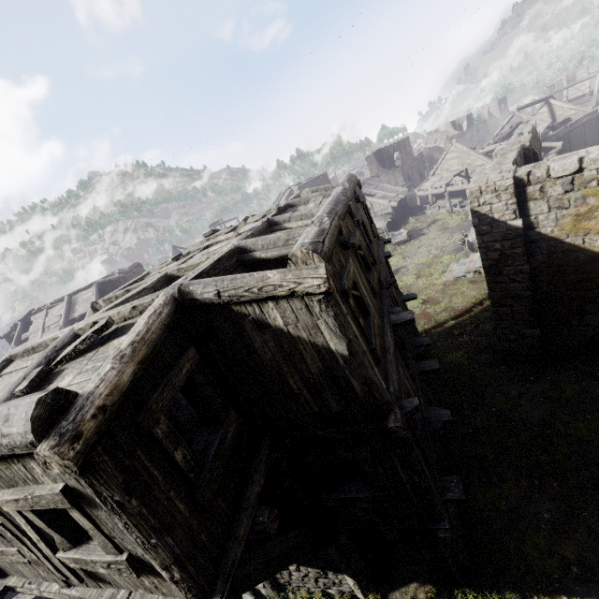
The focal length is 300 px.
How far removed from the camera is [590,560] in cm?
607

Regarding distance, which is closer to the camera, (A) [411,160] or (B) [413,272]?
(B) [413,272]

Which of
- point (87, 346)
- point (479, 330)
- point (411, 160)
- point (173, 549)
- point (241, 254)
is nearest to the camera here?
point (173, 549)

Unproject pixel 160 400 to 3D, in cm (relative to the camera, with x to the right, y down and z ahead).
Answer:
(-174, 126, 376)

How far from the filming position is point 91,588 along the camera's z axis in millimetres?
4359

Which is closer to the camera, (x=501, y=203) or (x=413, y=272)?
(x=501, y=203)

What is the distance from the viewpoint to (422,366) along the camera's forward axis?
933cm

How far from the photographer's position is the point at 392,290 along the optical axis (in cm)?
1030

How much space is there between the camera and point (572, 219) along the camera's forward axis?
8922 millimetres

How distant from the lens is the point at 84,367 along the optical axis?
419cm

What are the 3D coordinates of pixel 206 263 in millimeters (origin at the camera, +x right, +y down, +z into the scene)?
(-1743, -674, 5605)

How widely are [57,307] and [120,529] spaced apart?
94.1 ft

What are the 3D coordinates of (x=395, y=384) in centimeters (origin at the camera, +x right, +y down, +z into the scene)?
(168, 148, 525)

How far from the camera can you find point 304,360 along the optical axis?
15.1ft

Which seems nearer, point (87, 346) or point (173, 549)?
point (173, 549)

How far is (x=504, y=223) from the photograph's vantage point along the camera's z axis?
977cm

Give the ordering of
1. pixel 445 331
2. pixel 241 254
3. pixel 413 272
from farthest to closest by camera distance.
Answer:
pixel 413 272 > pixel 445 331 > pixel 241 254

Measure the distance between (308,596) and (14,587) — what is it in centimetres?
617

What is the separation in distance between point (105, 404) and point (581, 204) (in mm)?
12203

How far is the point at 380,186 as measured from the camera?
40531 millimetres

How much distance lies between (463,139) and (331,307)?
93.6m

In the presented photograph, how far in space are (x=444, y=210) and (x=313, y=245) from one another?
1384 inches

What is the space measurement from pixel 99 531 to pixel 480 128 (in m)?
95.6
